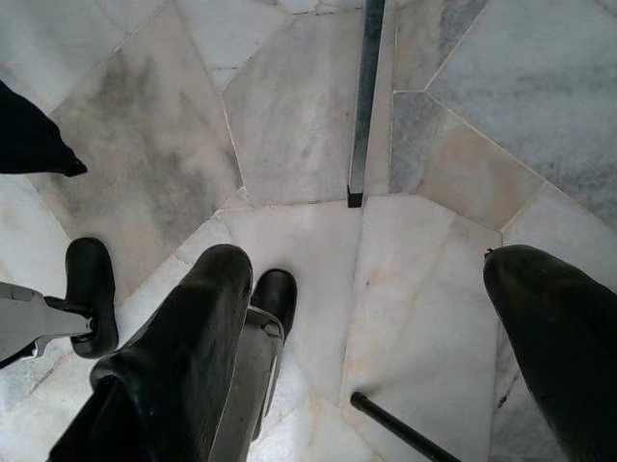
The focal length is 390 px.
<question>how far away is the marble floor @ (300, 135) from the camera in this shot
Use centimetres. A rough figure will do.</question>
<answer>I'd estimate 63cm.</answer>
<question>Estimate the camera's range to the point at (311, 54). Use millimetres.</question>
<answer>626mm or so.</answer>
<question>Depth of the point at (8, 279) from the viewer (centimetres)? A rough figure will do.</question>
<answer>The camera is 63cm from the point at (8, 279).</answer>
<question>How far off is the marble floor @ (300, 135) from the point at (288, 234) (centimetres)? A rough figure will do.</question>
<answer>I'd say 16cm.</answer>
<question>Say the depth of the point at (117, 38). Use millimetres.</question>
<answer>About 626mm from the camera.</answer>
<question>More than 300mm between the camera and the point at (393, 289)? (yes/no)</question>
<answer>Yes</answer>
